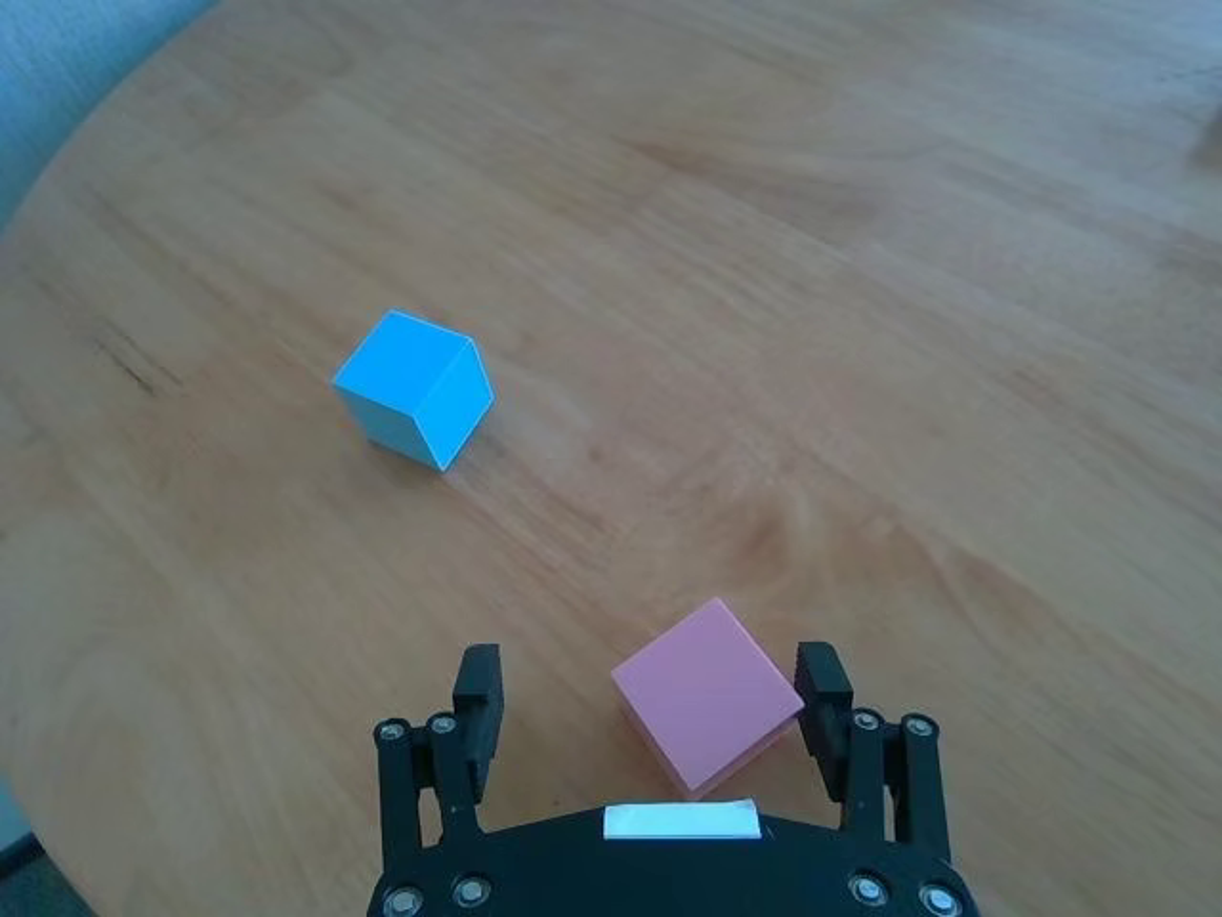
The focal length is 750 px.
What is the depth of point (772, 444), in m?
0.23
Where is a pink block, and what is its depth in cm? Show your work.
Pixel: (711, 702)
Endpoints: (662, 634), (749, 757)
Apparent size = sqrt((749 - 662)^2 + (757 - 634)^2) = 151 px
Real size: about 3.1 cm
Depth = focal length * real size / apparent size = 750 * 3.1 / 151 = 15.4 cm
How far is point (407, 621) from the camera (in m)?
0.21
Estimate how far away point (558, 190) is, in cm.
29.1
